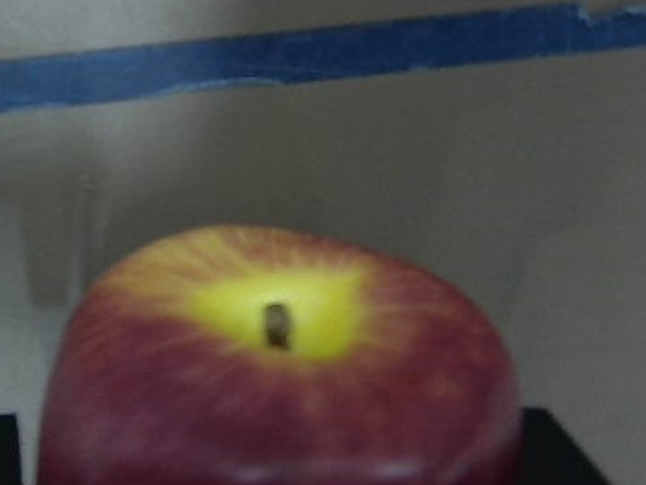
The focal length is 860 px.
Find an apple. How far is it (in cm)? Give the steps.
Location: (270, 397)
Edges: (46, 396), (516, 396)
Size in the image = 516 − 46 = 470 px
Actual size ≈ 7.6 cm
Depth = focal length × actual size / size in the image = 860 × 7.6 / 470 = 13.9 cm
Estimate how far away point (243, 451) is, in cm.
12.1
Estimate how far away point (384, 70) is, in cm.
16.5
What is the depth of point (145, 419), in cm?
12.5
